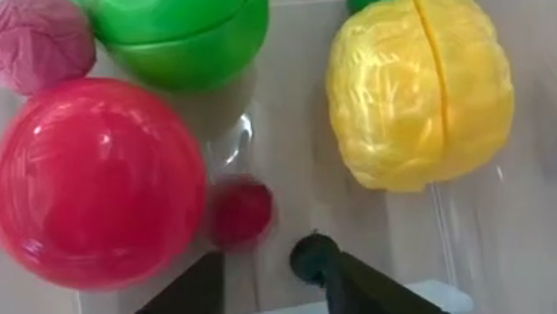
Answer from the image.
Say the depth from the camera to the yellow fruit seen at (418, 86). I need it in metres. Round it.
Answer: approximately 0.11 m
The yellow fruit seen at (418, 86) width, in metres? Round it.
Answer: approximately 0.05 m
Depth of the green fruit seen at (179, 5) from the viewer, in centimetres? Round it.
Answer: approximately 11 cm
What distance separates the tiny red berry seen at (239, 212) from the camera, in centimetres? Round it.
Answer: approximately 14 cm
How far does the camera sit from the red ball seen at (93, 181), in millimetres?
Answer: approximately 103 mm
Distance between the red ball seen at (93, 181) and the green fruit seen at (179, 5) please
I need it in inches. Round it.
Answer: approximately 2 in
